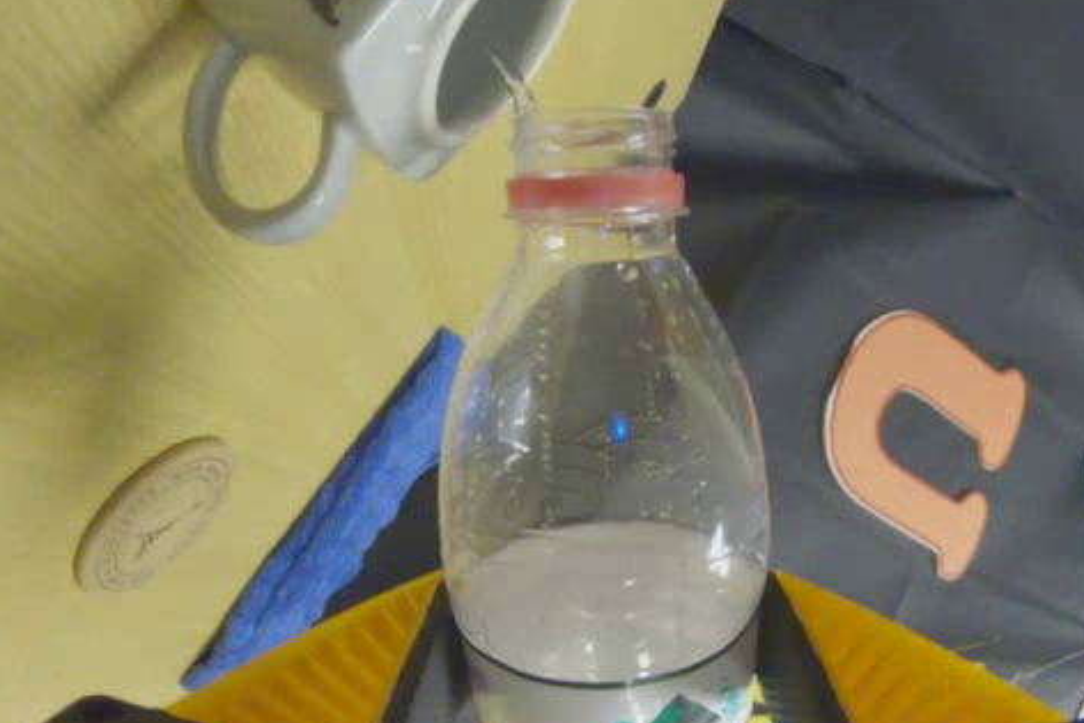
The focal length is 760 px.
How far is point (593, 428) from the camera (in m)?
0.111
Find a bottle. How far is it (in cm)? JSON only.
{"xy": [602, 487], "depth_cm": 11.1}
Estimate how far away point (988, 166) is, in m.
0.819
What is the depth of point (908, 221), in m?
0.771
